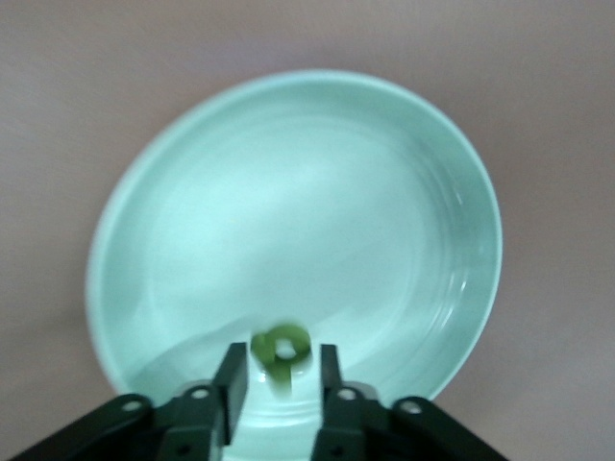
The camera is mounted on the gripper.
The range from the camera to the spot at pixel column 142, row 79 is 15.3 centimetres.
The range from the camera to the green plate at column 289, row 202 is 17.9 centimetres.
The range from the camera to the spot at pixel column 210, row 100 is 16.3 centimetres.
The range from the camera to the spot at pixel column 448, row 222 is 20.1 centimetres.
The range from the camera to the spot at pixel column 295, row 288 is 19.3 centimetres.
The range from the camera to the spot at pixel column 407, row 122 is 17.2 centimetres.
